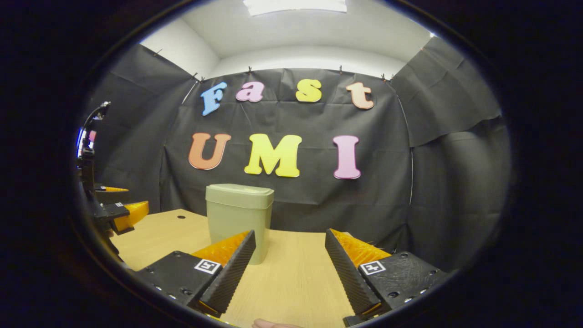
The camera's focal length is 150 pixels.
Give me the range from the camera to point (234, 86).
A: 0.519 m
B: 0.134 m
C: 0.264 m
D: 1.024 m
D
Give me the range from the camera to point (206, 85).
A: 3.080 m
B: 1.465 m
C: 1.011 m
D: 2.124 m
C
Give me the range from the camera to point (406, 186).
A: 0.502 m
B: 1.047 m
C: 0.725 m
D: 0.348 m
C
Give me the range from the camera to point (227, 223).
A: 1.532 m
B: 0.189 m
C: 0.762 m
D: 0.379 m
D
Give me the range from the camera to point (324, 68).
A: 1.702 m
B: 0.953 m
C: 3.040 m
B
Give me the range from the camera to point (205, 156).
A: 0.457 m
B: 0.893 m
B
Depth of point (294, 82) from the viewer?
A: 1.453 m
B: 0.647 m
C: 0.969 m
C
